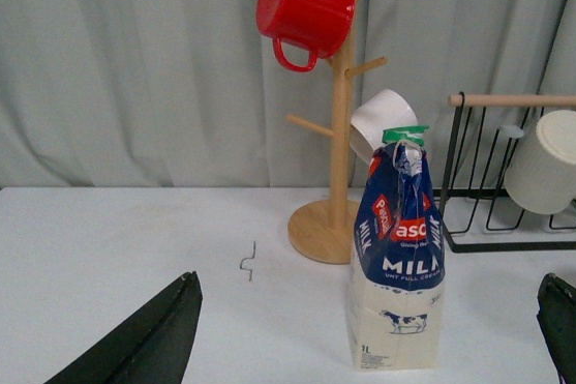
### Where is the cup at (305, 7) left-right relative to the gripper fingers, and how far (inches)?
left: 1.0 inches

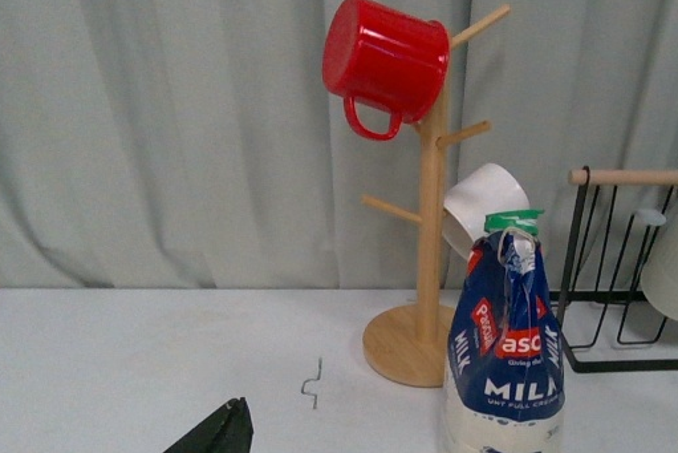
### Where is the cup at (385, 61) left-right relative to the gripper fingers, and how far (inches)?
left: 1.0 inches

